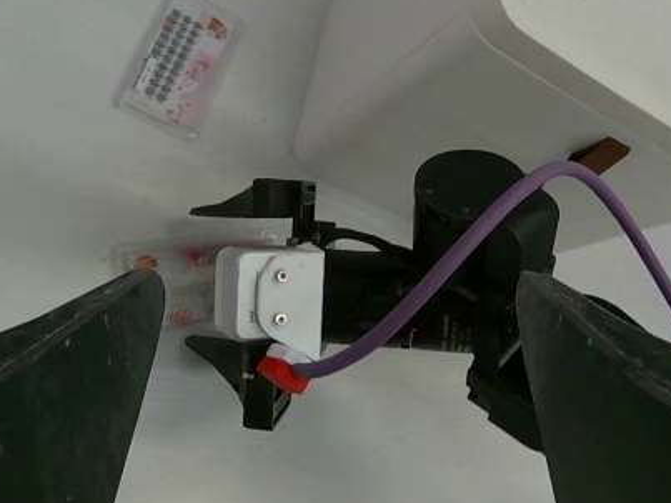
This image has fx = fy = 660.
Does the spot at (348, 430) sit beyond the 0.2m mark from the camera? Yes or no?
Yes.
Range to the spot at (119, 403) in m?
0.129m.
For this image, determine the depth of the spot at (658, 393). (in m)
0.079m.
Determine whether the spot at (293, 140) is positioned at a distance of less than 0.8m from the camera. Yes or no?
Yes.
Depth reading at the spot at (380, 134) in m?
0.451m.
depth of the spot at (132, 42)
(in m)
0.489m.
